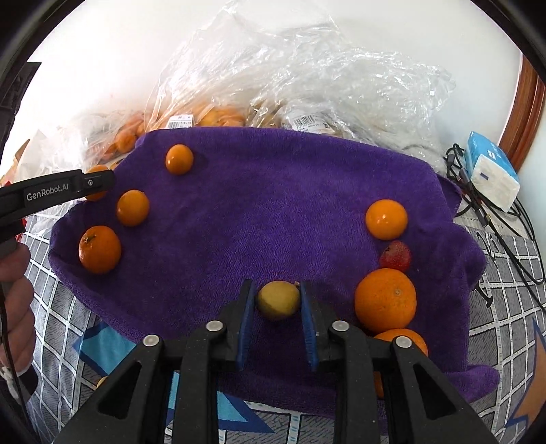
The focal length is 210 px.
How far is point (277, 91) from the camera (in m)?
0.233
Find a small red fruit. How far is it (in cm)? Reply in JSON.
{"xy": [395, 255], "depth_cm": 12.4}
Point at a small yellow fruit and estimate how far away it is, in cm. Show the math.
Location: (278, 299)
Edges: (278, 280), (278, 320)
Size in the image = 320 - 280 = 40 px
Physical size ≈ 2.2 cm
Distance = focal length * physical size / size in the image = 210 * 2.2 / 40 = 11.6 cm
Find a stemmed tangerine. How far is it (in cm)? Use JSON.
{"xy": [99, 249], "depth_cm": 12.1}
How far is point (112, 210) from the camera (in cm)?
16.6
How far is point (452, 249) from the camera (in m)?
0.108
